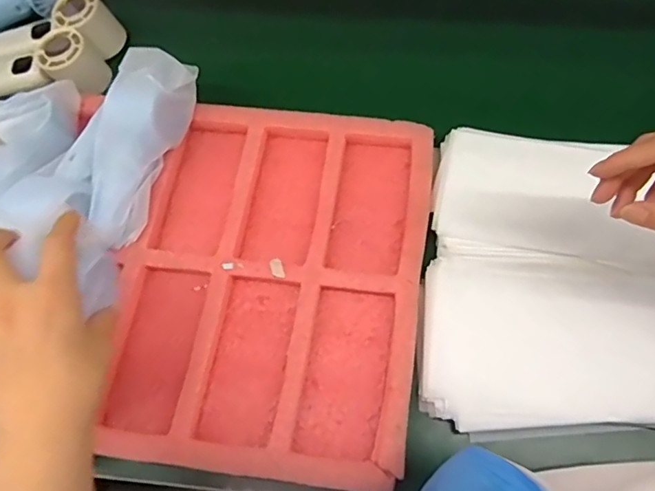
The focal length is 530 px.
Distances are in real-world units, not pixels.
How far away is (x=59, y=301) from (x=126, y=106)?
21.9 centimetres

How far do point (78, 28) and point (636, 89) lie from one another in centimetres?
63.1

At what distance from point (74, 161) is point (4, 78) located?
191mm

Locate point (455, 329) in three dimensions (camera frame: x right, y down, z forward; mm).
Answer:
(111, 73, 449)

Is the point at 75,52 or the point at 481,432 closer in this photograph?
the point at 481,432

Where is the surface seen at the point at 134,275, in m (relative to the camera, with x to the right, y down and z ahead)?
(-0.173, 0.027, 0.492)

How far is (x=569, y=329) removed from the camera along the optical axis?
437mm

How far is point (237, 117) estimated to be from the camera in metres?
0.543

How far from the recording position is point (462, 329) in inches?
17.68

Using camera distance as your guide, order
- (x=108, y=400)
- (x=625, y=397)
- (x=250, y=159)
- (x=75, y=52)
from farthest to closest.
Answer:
(x=75, y=52), (x=250, y=159), (x=108, y=400), (x=625, y=397)

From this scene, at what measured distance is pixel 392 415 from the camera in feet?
1.374

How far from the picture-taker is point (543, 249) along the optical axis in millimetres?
461

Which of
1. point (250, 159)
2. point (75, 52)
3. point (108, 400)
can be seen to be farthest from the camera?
point (75, 52)

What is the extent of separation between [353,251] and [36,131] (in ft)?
1.033

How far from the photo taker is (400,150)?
1.730 feet

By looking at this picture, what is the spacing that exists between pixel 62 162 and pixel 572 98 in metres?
0.564

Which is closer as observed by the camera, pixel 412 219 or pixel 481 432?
pixel 481 432

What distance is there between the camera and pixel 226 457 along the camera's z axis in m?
0.424

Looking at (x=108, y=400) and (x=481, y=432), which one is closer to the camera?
(x=481, y=432)

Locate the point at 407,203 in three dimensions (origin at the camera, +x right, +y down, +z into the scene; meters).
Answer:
(0.077, -0.040, 0.500)

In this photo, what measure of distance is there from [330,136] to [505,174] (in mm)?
173

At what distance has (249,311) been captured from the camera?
0.481 metres

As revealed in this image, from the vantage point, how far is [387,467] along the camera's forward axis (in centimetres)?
40.4
